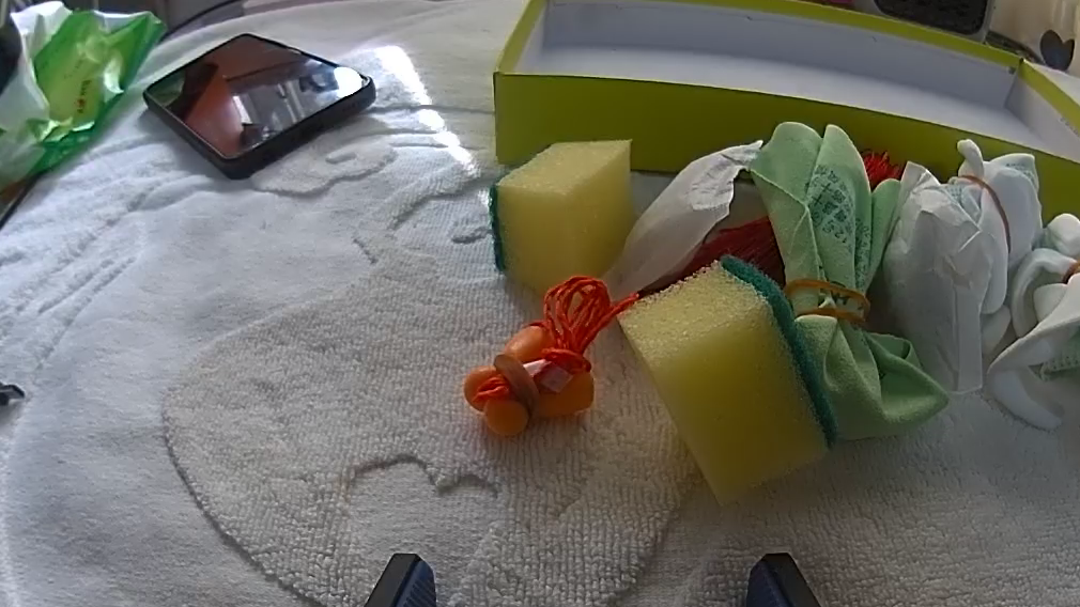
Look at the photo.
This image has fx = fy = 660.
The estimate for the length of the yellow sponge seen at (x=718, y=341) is 42 millimetres.
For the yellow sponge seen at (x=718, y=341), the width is 26 millimetres.
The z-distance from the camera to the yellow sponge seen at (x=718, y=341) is 112 millimetres.
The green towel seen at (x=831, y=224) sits 149 millimetres from the camera.
